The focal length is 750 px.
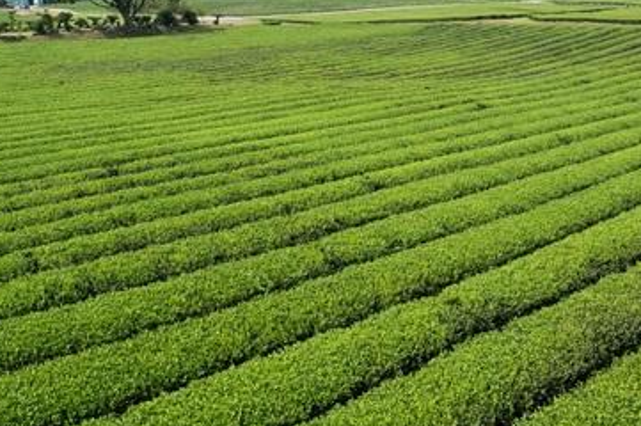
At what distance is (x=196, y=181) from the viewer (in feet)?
78.1

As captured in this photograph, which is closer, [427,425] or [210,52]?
[427,425]

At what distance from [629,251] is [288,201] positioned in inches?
346

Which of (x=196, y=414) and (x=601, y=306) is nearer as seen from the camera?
(x=196, y=414)

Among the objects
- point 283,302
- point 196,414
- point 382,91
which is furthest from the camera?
point 382,91

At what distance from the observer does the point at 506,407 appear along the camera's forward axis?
12.1 m

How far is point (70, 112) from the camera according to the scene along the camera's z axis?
1479 inches

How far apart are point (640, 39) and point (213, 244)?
62.3 meters

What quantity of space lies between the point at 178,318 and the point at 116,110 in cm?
2596

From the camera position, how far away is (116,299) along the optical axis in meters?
15.1

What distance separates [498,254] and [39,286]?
10.2m

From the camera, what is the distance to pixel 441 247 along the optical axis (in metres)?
18.2

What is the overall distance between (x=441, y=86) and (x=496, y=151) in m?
20.0

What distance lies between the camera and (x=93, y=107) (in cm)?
3948

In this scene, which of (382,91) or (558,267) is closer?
(558,267)

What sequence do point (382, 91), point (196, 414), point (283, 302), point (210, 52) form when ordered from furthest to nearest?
point (210, 52), point (382, 91), point (283, 302), point (196, 414)

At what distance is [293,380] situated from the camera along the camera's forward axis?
12.4 m

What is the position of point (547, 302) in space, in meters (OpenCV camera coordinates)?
(4.48, 1.71, 15.81)

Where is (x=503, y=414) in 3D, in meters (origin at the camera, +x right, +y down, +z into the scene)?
(2.69, 2.96, 12.03)

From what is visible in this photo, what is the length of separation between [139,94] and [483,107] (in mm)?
20216

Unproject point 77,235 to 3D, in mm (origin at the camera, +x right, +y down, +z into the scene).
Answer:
(-6235, 530, 18954)

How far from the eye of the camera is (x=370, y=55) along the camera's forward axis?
64.9 m

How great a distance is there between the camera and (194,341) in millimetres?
13568
